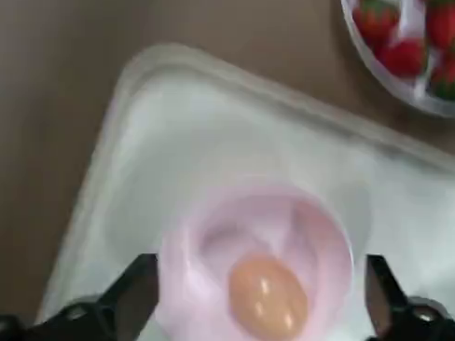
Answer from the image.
[request] Measured only along the gripper's pointing direction, how far away from the fingertips is the brown egg at pixel (265, 296)?
[reply] 6 cm
[request] how about the brown egg at pixel (265, 296), up or down from the gripper's centerline in the gripper cam?
[reply] Down
